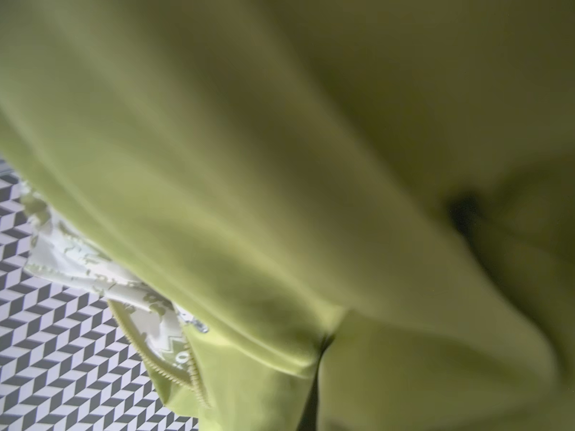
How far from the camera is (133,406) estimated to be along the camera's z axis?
0.652m

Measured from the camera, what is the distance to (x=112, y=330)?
661 millimetres

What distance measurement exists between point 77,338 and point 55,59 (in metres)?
0.766

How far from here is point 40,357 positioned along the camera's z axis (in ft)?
1.950

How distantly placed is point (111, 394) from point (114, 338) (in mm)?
118

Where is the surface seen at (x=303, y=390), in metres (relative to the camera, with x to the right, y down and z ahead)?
(0.005, 0.048, 0.070)

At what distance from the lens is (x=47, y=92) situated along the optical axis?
2.59 inches

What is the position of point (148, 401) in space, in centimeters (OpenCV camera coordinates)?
(-35.0, 45.0, 66.9)

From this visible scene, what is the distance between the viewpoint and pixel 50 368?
0.598 meters

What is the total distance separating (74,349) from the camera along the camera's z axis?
2.036 feet

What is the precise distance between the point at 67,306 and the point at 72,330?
0.053 m

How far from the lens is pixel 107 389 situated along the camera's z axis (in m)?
0.635

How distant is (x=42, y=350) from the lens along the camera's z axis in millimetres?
598

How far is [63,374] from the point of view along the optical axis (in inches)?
23.85

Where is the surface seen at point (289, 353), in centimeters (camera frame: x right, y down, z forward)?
(0.1, 5.0, 9.2)
